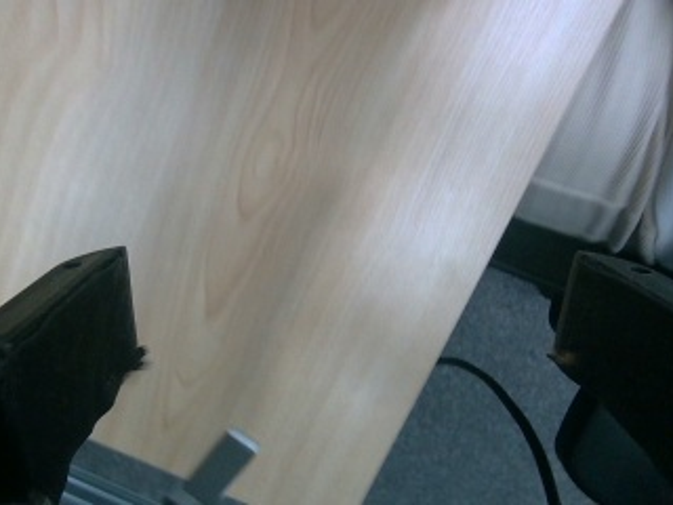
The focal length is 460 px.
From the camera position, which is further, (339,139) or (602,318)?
(339,139)

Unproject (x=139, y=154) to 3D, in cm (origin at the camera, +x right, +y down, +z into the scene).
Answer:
(-10.0, -5.0, 22.5)

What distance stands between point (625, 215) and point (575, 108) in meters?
0.085

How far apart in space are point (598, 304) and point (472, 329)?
81.2cm

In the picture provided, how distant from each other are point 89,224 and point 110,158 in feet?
0.119

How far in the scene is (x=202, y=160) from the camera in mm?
226

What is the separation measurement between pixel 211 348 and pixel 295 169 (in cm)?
10.5

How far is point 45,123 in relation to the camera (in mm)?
221

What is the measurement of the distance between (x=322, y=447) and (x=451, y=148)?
0.173 meters

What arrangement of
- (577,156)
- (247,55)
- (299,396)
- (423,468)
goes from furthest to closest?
1. (423,468)
2. (577,156)
3. (299,396)
4. (247,55)

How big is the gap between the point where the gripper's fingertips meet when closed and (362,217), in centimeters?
12.2

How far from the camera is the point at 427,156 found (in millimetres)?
229

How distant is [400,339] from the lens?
0.802 ft

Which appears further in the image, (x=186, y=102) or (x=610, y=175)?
(x=610, y=175)

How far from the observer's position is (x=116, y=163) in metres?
0.225

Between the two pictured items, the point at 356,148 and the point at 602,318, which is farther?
the point at 356,148

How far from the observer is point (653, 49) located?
26.0cm

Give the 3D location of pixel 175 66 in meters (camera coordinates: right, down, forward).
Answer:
(-0.079, -0.091, 0.218)

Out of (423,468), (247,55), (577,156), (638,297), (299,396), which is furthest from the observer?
(423,468)

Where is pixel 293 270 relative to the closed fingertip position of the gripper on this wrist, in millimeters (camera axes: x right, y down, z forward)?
(-24, 2, 122)

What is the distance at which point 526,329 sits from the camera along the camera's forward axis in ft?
2.847

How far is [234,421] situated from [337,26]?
0.695 ft

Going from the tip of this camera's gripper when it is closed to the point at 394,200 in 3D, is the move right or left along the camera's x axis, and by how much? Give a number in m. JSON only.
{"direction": "right", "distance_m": 0.027}

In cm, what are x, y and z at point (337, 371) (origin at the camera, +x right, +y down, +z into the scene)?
(0.0, 6.4, 24.6)

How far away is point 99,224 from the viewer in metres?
0.230

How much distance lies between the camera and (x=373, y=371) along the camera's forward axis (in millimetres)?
247

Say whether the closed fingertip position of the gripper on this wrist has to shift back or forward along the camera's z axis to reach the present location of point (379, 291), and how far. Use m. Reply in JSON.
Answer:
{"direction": "forward", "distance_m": 0.126}
